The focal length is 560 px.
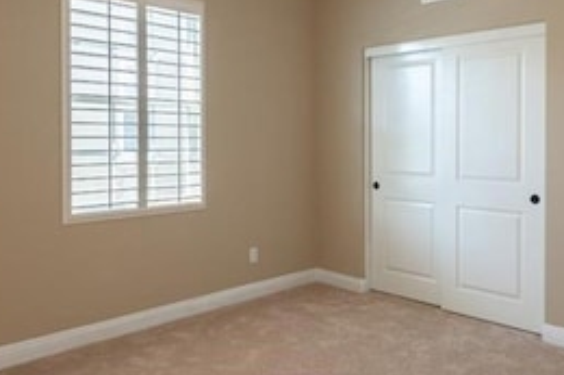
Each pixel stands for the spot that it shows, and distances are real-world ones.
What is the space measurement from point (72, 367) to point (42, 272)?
0.64 metres

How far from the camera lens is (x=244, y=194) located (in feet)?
16.2

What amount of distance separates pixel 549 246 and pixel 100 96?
10.9ft

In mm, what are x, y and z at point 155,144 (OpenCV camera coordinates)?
(-947, -348, 4286)

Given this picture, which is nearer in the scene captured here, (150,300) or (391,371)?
(391,371)

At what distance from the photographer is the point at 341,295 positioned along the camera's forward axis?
508 cm

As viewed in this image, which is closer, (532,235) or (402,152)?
(532,235)

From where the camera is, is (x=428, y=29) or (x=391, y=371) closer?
(x=391, y=371)

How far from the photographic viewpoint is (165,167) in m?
4.37

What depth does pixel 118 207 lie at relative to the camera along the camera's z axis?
4.13 m

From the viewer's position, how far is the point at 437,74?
14.7 feet

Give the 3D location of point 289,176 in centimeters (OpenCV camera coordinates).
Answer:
(9, -13, 531)

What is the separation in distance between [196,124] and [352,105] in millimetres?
1510

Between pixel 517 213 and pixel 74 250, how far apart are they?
315 centimetres

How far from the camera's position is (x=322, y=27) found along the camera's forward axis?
17.5 ft

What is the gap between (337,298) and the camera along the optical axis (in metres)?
5.01

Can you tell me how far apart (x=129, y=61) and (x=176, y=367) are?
7.02 ft

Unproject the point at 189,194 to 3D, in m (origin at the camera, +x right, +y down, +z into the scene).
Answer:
(-0.72, 0.03, 4.55)

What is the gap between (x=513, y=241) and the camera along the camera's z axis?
4101mm

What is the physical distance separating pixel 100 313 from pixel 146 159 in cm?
113

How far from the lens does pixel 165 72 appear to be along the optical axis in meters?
4.30
